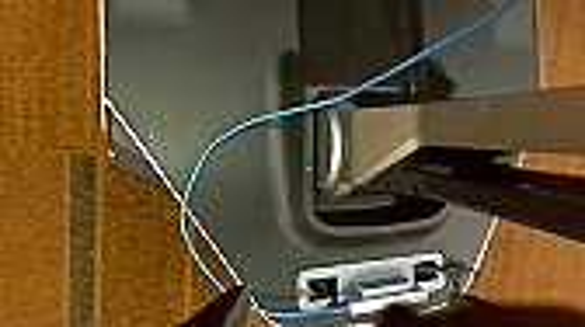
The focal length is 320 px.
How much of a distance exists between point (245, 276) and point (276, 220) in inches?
3.02

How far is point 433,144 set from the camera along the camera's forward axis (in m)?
0.231

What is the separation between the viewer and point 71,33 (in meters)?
0.588

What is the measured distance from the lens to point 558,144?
0.505 ft

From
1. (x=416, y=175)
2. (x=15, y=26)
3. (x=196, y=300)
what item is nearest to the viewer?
(x=416, y=175)

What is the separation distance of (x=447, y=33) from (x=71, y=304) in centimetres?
85.1

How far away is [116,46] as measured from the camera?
34.7 cm

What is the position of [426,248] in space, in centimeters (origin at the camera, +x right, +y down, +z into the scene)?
(19.4, 12.3, 45.7)

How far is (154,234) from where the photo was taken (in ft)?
2.171

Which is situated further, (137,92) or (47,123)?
(47,123)

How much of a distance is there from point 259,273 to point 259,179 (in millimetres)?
116

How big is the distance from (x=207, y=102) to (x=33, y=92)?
439mm

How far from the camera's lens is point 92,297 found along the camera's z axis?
64.6cm

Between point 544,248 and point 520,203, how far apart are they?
3.517 ft

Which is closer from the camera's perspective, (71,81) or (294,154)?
(294,154)

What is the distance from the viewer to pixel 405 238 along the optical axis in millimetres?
446

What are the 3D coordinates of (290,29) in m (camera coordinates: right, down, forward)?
(-0.002, -0.167, 0.391)

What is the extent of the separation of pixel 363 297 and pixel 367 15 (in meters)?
0.395

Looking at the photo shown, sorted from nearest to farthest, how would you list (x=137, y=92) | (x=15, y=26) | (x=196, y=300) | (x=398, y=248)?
(x=137, y=92) → (x=398, y=248) → (x=15, y=26) → (x=196, y=300)

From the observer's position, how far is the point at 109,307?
657 mm

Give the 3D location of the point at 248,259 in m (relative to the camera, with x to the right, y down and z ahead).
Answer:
(-0.052, 0.116, 0.382)

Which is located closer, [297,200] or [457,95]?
[297,200]

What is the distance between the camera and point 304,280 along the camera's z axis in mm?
400
